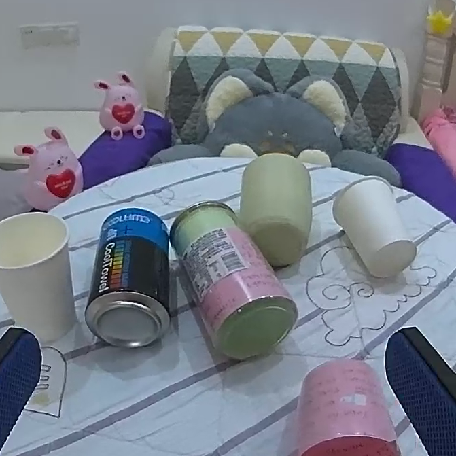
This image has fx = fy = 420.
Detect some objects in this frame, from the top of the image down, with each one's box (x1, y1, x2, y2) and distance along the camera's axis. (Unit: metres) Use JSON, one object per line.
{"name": "gray plush toy", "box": [150, 70, 400, 186], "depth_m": 1.032}
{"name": "pink pig plush toy", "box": [94, 72, 145, 140], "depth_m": 1.004}
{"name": "blue pillow", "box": [79, 111, 173, 189], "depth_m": 0.926}
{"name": "pink pig plush toy", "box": [14, 127, 83, 211], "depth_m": 0.705}
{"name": "light green cup", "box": [239, 153, 312, 268], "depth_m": 0.392}
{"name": "white paper cup", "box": [332, 177, 417, 278], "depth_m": 0.395}
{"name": "pink and green can", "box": [171, 201, 298, 359], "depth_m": 0.283}
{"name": "black and blue can", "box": [85, 207, 170, 348], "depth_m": 0.290}

